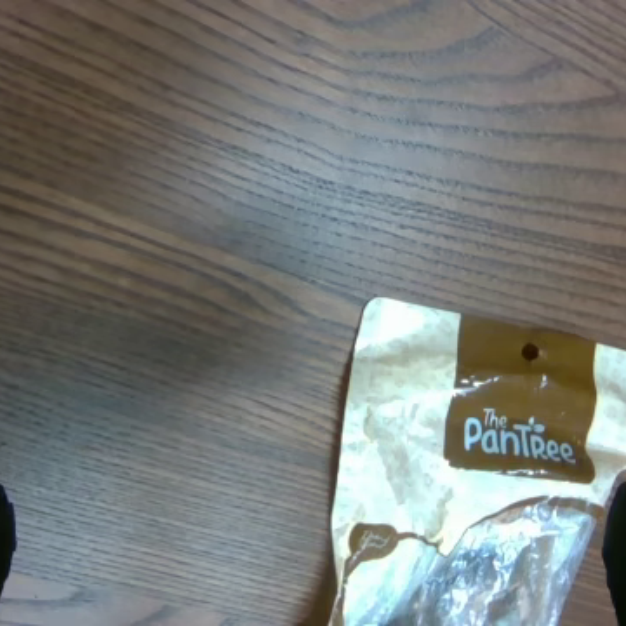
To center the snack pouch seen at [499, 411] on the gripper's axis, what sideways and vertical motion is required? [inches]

right by 3.6 inches; down by 3.1 inches

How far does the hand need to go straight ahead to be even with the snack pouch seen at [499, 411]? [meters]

0.140 meters

